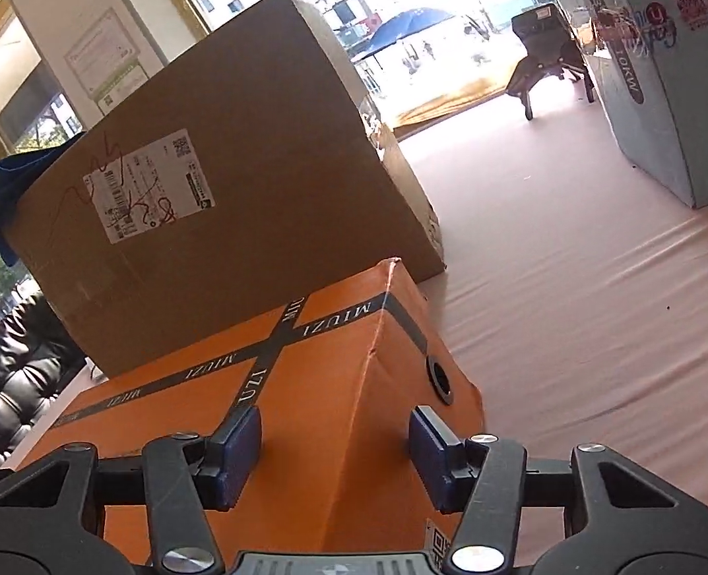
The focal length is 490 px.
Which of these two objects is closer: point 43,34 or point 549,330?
point 549,330

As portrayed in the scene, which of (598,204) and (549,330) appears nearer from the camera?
(549,330)

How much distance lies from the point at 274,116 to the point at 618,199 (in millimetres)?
322

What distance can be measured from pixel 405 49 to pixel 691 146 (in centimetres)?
363.9

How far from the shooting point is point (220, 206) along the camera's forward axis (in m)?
0.439

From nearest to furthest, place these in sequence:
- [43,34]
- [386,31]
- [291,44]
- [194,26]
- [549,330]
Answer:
1. [549,330]
2. [291,44]
3. [43,34]
4. [194,26]
5. [386,31]

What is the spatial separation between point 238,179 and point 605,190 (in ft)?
1.152

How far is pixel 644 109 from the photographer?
0.331m

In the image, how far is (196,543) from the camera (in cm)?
6.0

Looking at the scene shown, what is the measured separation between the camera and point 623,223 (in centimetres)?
37.5

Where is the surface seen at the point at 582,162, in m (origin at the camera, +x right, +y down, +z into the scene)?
(0.268, -0.146, 0.521)

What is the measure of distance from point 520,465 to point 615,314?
0.255 m

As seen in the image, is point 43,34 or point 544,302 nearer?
point 544,302

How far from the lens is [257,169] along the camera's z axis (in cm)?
42.2

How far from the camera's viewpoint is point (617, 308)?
0.977 feet

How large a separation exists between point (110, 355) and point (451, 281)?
0.402 m

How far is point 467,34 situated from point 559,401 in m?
3.739

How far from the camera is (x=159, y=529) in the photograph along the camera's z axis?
62 mm

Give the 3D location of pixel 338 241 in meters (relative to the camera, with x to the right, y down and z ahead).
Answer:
(-0.015, -0.043, 0.458)

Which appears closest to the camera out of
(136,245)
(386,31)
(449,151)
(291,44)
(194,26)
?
(291,44)

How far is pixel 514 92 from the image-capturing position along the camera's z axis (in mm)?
790

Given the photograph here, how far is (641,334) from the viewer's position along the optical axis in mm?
267

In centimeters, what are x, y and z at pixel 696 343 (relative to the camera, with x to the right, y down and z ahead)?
(19.8, 3.0, 23.3)
